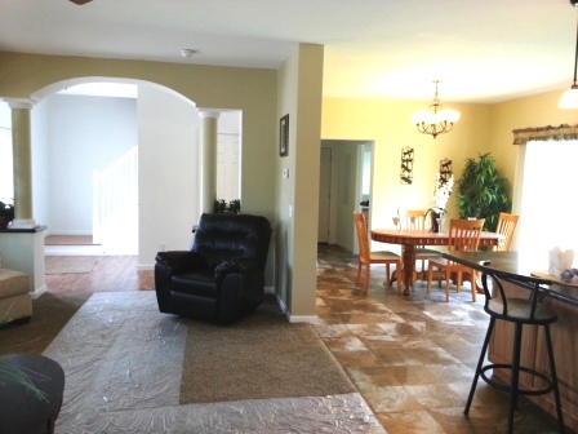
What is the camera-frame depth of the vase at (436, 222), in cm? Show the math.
Edges: (434, 211), (434, 232)
Real size across the view ≈ 26.6 cm
Size in pixels = 232 - 211 = 21 px
Focal length ≈ 450 px
Distance from the camera = focal length * real size / size in pixels = 450 * 26.6 / 21 = 570.0 cm
